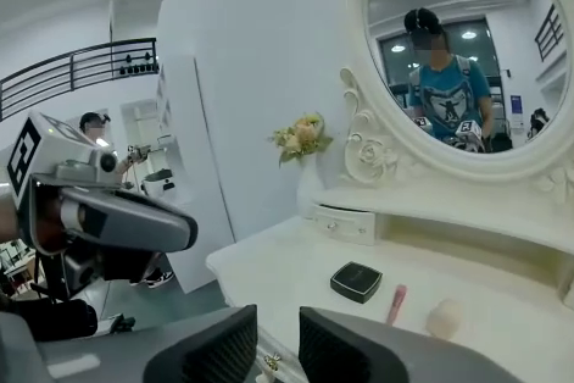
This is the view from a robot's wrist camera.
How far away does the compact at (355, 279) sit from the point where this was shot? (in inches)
10.6 inches.
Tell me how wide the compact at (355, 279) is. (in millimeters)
69 millimeters.
